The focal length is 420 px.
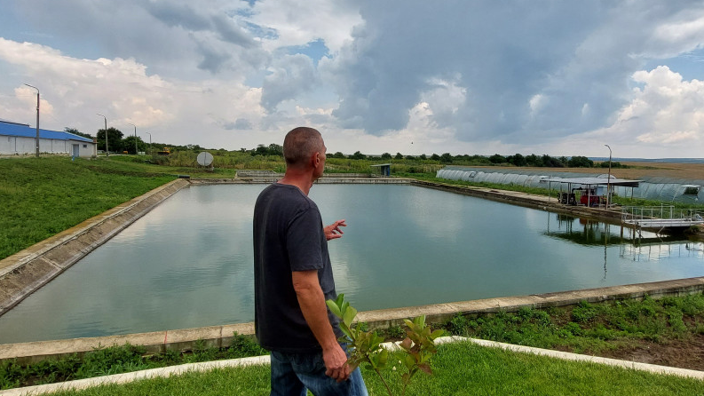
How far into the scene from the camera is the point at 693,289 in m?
7.54

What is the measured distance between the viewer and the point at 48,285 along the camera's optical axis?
8.53m

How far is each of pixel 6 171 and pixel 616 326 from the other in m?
23.9

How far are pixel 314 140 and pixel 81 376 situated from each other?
3.71 metres

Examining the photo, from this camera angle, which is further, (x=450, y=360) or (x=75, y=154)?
(x=75, y=154)

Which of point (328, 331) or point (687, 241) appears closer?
point (328, 331)

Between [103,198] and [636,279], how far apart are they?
18981 millimetres

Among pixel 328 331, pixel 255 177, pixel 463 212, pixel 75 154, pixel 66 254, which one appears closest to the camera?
pixel 328 331

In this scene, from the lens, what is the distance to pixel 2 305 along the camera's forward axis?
7.07m

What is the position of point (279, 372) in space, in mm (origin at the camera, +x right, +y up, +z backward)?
(-324, -793, -2025)

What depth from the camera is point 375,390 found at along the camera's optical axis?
3581 mm

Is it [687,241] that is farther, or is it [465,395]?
[687,241]

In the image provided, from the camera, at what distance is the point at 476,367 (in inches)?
154

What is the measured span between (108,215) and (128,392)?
12.7 metres

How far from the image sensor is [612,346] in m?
5.04

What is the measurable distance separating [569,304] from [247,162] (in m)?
47.0

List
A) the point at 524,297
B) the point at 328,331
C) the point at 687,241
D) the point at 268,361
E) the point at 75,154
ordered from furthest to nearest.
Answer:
1. the point at 75,154
2. the point at 687,241
3. the point at 524,297
4. the point at 268,361
5. the point at 328,331

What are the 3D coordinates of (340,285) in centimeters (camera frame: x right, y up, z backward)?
(-19, -168, -841)

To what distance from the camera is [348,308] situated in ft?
5.54

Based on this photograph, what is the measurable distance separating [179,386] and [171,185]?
1037 inches

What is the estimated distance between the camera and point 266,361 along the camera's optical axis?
4098 millimetres

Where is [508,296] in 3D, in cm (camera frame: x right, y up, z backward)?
(291, -180, -777)

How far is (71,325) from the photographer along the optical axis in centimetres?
655
